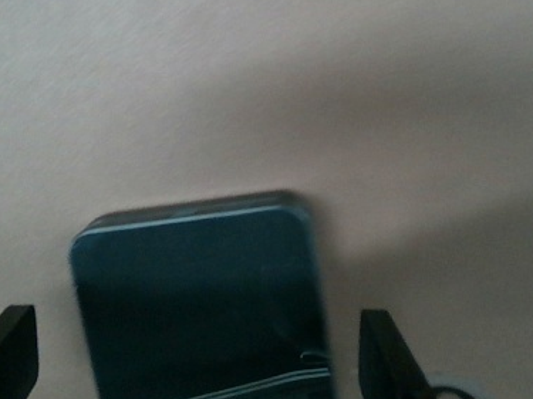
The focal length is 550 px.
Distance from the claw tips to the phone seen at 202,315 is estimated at 0.006 metres.
